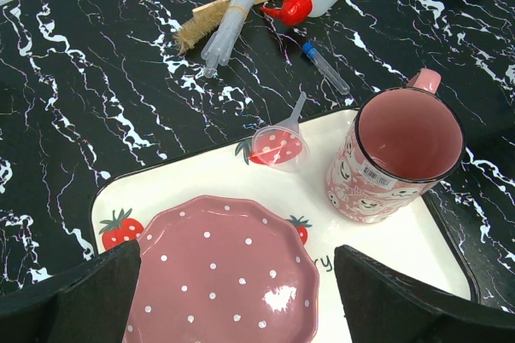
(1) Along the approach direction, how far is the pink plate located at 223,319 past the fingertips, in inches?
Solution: roughly 1.7 inches
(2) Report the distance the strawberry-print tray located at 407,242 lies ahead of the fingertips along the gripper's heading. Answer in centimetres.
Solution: roughly 11.7 centimetres
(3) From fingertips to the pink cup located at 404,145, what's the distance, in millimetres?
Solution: roughly 242 millimetres
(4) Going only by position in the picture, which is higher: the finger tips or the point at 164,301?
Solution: the finger tips
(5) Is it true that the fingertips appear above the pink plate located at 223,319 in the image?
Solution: yes
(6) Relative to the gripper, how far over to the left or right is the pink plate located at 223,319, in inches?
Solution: 0.7 inches to the left
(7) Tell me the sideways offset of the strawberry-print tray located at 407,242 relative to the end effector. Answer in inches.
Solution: 6.9 inches to the right
